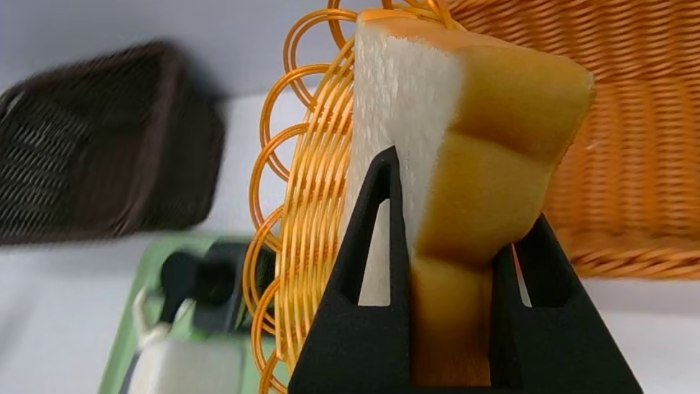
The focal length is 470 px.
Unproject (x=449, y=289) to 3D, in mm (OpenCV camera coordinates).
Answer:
(20, 18, 92)

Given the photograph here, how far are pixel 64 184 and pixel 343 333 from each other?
67.8 cm

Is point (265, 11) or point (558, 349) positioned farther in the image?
point (265, 11)

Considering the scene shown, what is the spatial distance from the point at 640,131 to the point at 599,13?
0.287 ft

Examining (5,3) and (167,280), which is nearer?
(167,280)

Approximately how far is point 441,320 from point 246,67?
0.446 metres

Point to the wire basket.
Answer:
(300, 162)

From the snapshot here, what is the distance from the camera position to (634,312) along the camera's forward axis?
0.930 feet

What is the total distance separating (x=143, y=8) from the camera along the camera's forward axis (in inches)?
16.89

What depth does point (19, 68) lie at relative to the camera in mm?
590

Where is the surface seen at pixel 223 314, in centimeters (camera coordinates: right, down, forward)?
(-7.9, 7.4, 30.6)

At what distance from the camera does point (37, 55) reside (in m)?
0.546

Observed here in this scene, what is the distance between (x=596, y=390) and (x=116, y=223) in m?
0.409

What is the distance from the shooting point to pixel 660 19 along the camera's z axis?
28.3 centimetres

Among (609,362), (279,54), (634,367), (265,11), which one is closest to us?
(609,362)

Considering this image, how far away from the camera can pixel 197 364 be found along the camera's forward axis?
1.208 ft

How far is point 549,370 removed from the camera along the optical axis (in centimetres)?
7.1

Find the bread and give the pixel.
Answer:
(473, 135)

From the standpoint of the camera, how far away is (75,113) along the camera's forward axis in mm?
626
